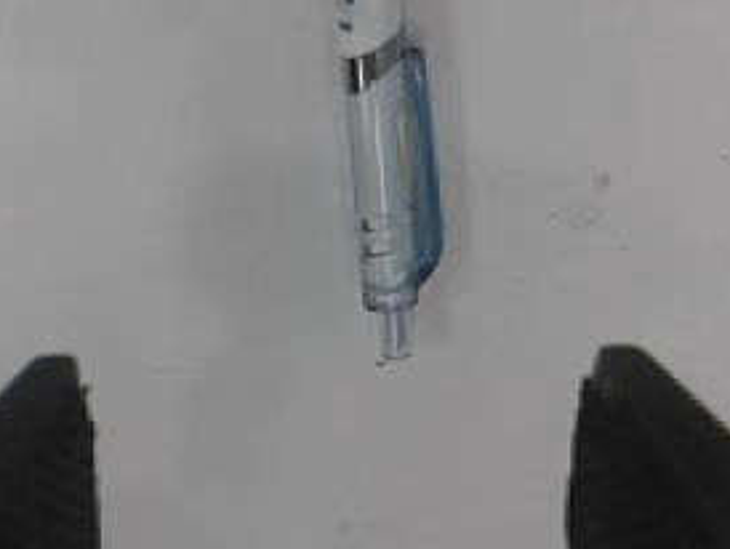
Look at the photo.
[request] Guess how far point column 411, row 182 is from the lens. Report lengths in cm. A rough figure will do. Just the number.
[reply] 24
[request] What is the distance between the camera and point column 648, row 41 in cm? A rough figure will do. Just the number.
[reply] 23
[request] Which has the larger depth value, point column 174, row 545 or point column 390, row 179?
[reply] point column 174, row 545
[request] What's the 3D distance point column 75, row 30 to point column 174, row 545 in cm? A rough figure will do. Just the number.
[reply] 11
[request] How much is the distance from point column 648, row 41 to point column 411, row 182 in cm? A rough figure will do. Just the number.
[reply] 5
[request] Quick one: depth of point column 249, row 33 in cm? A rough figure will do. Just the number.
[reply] 24
